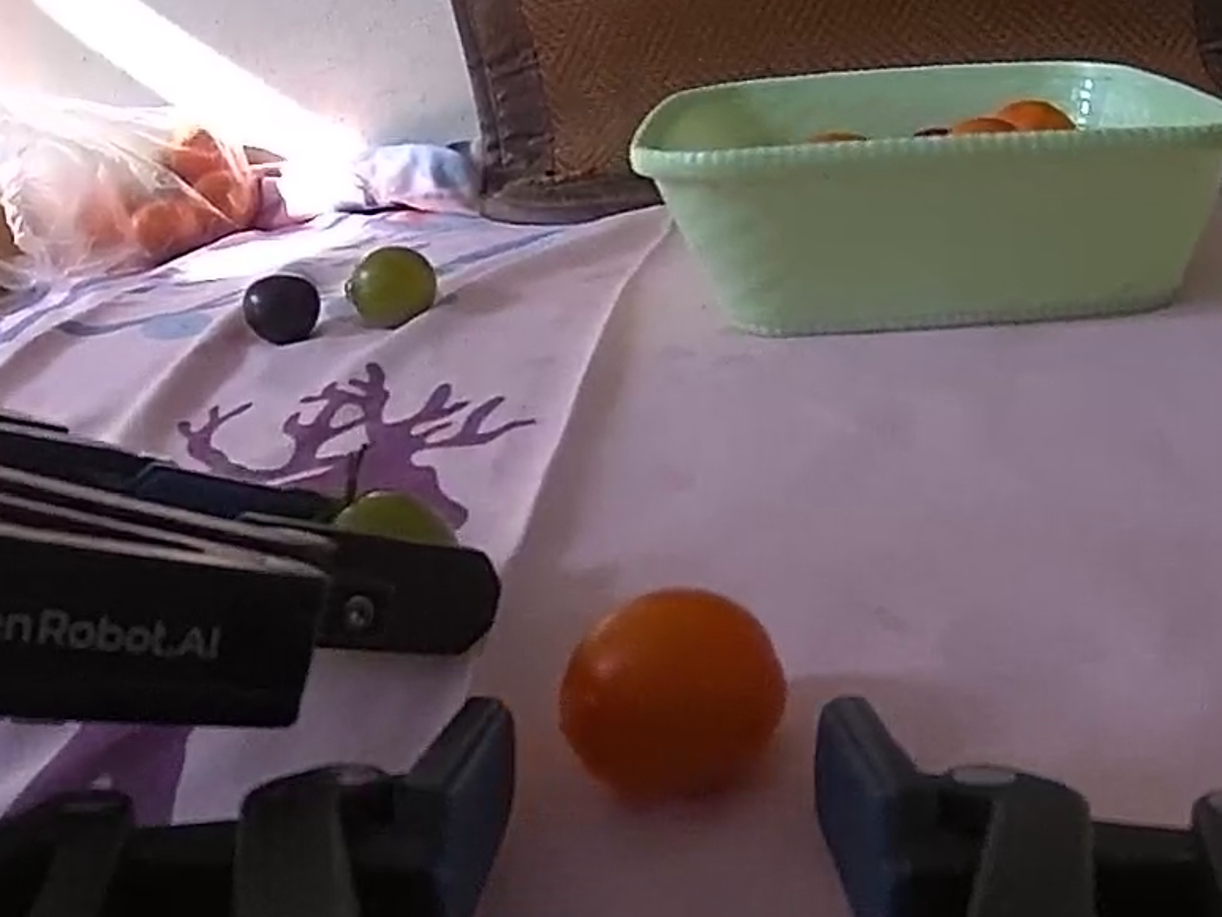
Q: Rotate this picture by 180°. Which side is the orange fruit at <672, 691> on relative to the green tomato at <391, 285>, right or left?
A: Left.
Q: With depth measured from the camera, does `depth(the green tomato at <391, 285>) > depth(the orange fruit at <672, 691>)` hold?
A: Yes.
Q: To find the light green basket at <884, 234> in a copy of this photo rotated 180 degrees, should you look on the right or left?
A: Left.
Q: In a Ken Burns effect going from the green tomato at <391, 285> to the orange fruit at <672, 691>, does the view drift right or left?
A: Right.
